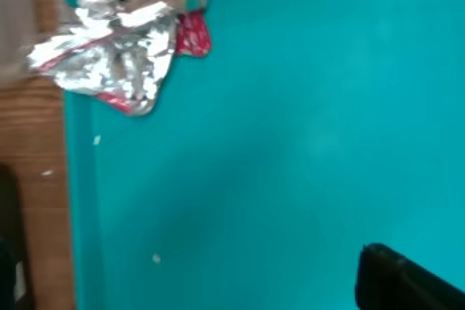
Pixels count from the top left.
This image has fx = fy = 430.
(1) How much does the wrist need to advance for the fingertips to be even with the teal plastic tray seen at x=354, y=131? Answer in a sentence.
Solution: Ignoring sideways offset, the teal plastic tray is ahead of the fingertips along the approach axis by 17.1 centimetres.
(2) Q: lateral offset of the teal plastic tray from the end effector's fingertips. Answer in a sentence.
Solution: Measured sideways from the fingers, the position of the teal plastic tray is 10.8 centimetres right.
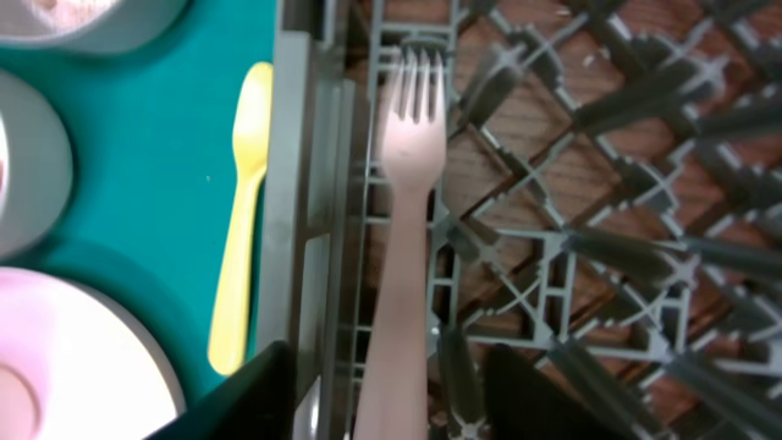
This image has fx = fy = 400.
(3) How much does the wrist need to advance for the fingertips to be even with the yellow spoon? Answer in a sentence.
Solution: Ignoring sideways offset, the yellow spoon is ahead of the fingertips along the approach axis by 13.0 centimetres.
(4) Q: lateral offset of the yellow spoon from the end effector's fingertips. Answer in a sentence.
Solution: Measured sideways from the fingers, the position of the yellow spoon is 6.8 centimetres left.
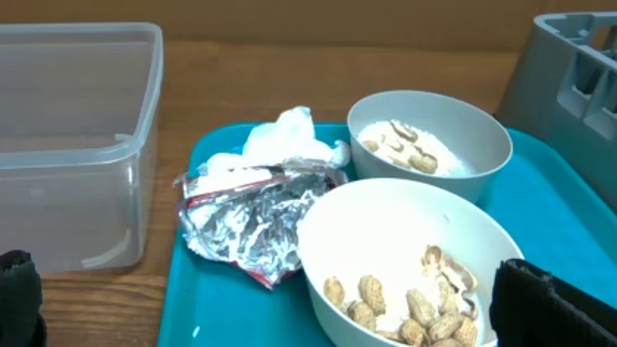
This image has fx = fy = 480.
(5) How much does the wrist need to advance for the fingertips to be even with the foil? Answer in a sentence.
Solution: Ignoring sideways offset, the foil is ahead of the fingertips along the approach axis by 17.5 centimetres.
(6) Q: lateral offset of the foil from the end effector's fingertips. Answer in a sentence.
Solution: Measured sideways from the fingers, the position of the foil is 1.6 centimetres left.
